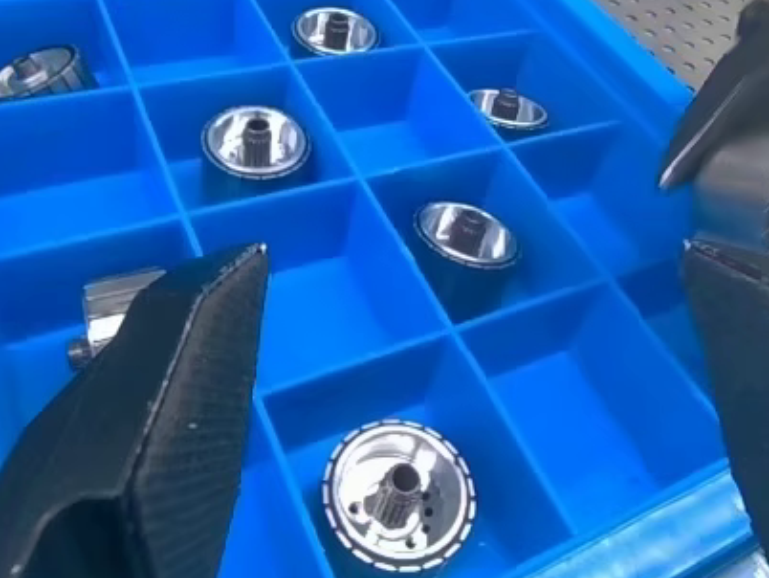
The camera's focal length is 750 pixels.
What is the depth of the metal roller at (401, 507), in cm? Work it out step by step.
Real span ≈ 3.3 cm
Endpoints: (326, 518), (474, 497)
Span in pixels = √((474 - 326)² + (518 - 497)²) = 149 px
Depth = focal length × real span / span in pixels = 750 × 3.3 / 149 = 16.6 cm
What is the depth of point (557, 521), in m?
0.156
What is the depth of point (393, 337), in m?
0.215
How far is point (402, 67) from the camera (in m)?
0.270
